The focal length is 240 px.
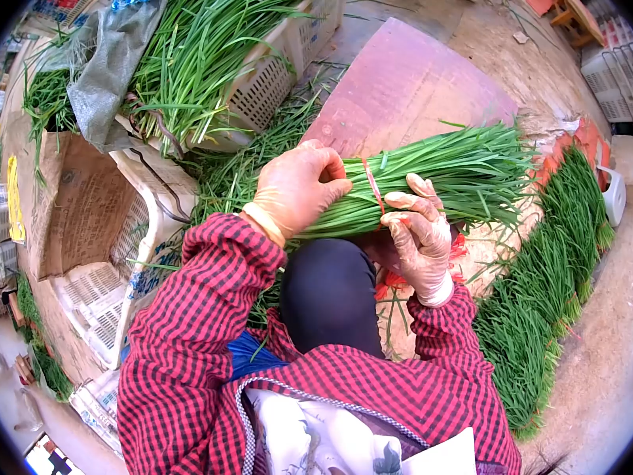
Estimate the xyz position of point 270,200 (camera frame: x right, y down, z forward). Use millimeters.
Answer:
(-46, -36, 237)

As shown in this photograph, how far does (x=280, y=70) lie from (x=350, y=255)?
0.47 meters

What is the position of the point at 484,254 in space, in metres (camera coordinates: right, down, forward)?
(0.566, 0.060, 0.679)

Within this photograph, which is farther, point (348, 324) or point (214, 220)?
point (348, 324)

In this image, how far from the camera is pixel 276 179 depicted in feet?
0.82

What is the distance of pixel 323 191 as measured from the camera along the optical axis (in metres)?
0.26

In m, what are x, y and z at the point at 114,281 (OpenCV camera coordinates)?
(-0.889, 0.199, 0.782)

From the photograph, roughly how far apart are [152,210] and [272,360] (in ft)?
1.13

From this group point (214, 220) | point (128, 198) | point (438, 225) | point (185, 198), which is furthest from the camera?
point (128, 198)

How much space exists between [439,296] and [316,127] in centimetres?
32.5

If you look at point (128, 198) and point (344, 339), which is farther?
point (128, 198)

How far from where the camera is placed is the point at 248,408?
0.20 meters

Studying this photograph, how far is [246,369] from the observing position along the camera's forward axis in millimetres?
339

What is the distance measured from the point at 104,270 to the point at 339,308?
3.557ft

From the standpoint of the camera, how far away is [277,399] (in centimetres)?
20.7

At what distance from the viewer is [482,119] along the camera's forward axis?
33.7cm

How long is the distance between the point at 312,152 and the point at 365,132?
0.17 meters

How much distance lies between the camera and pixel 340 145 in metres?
0.38

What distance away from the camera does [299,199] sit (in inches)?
9.40

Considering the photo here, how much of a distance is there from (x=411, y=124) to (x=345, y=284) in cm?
29.1

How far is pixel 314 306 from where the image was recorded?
0.27 m

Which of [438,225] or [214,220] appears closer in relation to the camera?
[214,220]

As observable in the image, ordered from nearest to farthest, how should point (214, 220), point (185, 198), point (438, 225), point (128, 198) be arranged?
point (214, 220) < point (438, 225) < point (185, 198) < point (128, 198)
